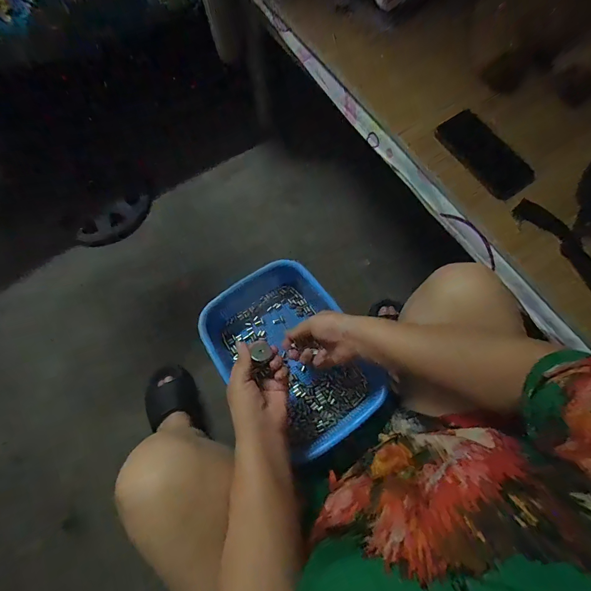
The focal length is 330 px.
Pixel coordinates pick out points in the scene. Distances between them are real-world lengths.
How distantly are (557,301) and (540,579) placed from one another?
1.532 ft

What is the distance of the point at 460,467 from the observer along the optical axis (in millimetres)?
270

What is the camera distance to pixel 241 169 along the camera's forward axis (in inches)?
39.82

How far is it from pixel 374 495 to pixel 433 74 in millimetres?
748

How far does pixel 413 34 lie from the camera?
65.8 centimetres

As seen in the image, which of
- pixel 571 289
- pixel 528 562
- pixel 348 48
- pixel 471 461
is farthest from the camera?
pixel 348 48

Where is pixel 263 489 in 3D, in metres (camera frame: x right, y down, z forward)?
(-0.034, 0.207, 0.357)

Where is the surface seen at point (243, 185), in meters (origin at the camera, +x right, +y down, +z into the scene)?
(-0.159, -0.336, 1.023)

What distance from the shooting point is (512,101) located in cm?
60.4

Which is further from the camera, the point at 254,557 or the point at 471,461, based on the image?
the point at 254,557

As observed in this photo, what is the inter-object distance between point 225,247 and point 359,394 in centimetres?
66.5

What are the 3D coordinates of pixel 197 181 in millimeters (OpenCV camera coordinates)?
(-298, -344, 1010)

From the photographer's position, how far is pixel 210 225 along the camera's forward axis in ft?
3.39

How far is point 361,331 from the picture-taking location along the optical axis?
439 mm

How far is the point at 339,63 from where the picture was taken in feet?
2.65

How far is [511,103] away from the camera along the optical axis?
0.60 meters

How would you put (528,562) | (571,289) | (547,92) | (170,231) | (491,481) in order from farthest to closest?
(170,231) → (547,92) → (571,289) → (491,481) → (528,562)

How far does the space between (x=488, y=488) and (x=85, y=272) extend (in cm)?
103.0

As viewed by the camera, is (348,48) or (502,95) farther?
(348,48)

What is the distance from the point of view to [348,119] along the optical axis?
0.66 meters

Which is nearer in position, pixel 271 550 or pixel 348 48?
pixel 271 550

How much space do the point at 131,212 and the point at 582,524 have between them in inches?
43.83
